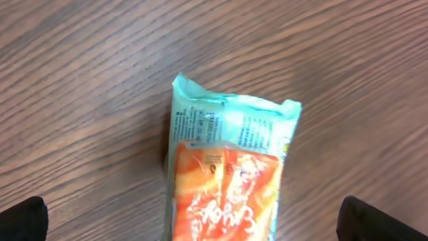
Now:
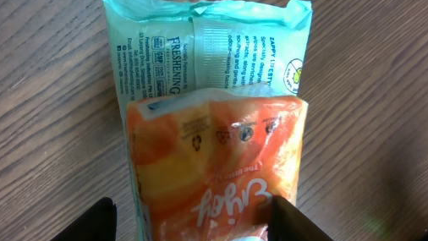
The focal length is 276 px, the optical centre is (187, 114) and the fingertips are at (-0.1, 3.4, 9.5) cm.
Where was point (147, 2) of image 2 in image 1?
[199, 89]
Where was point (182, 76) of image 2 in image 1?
[212, 136]
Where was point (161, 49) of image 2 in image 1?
[203, 118]
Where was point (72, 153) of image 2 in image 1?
[113, 182]
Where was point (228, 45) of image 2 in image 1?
[243, 122]
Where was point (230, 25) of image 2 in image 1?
[246, 110]
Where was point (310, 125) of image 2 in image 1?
[307, 195]
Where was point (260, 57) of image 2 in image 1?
[262, 132]
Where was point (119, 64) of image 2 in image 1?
[176, 123]
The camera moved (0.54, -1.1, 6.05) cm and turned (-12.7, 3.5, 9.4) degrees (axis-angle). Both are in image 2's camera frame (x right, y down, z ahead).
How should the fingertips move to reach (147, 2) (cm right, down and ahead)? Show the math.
In image 1: (199, 89)
Lens distortion: small
Without the rotation = (199, 89) rotated by (12.7, -3.5, -9.4) degrees = (173, 25)
Disparity in x = 173 - 147 = 26 px
Pixels from centre = 173 - 187 = -14 px
Depth = (focal length * move right - pixels from centre * move ahead) / disparity = (276 * 0.54 - (-14) * 6.05) / 26 = (149.04 - (-84.7)) / 26 = 233.74 / 26 = 9.0 cm
Right of the camera = (x - centre x) * depth / focal length = (147 - 187) * 9.0 / 276 = -1.3 cm
Down from the camera = (y - centre y) * depth / focal length = (2 - 114) * 9.0 / 276 = -3.7 cm
Offset = (right, down, depth) - fingertips = (-1.3, -3.7, 9.0) - (-0.1, 3.4, 9.5) = (-1.2, -7.1, -0.5) cm
If I closed now, would that point be between the fingertips? no
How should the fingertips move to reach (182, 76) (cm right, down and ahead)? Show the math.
In image 1: (212, 136)
Lens distortion: small
Without the rotation = (212, 136) rotated by (12.7, -3.5, -9.4) degrees = (193, 72)
Disparity in x = 193 - 182 = 11 px
Pixels from centre = 193 - 187 = 6 px
Depth = (focal length * move right - pixels from centre * move ahead) / disparity = (276 * 0.54 - 6 * 6.05) / 11 = (149.04 - 36.3) / 11 = 112.74 / 11 = 10.2 cm
Right of the camera = (x - centre x) * depth / focal length = (182 - 187) * 10.2 / 276 = -0.2 cm
Down from the camera = (y - centre y) * depth / focal length = (76 - 114) * 10.2 / 276 = -1.4 cm
Offset = (right, down, depth) - fingertips = (-0.2, -1.4, 10.2) - (-0.1, 3.4, 9.5) = (-0.1, -4.8, 0.7) cm
If I closed now, would that point be between the fingertips? no
